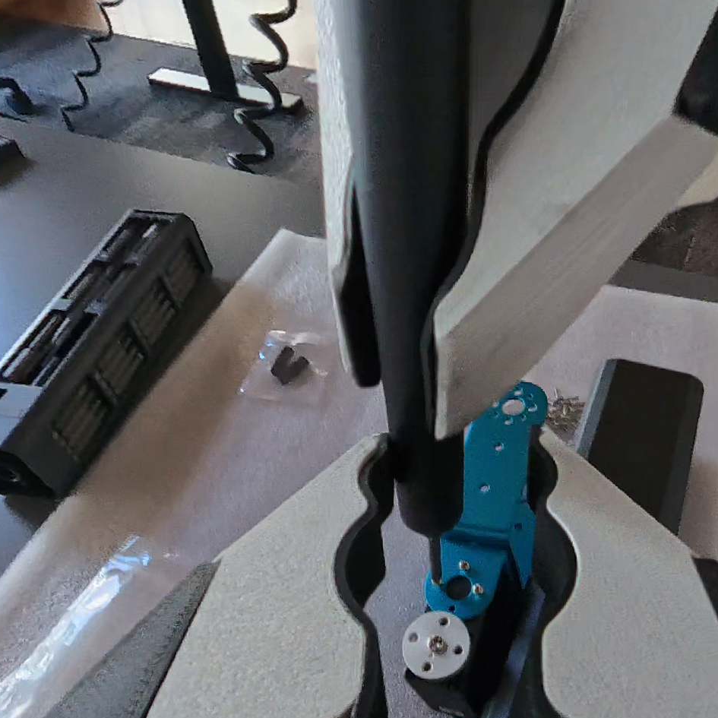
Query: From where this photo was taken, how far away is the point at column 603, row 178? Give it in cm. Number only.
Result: 7.7
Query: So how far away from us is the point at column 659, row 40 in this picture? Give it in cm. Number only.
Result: 7.1
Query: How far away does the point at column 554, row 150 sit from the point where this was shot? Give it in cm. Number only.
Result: 8.1
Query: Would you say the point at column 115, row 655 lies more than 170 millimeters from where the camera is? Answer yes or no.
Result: No.
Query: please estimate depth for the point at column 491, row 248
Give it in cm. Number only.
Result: 9.0
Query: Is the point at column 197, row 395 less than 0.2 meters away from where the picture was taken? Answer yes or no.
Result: No.
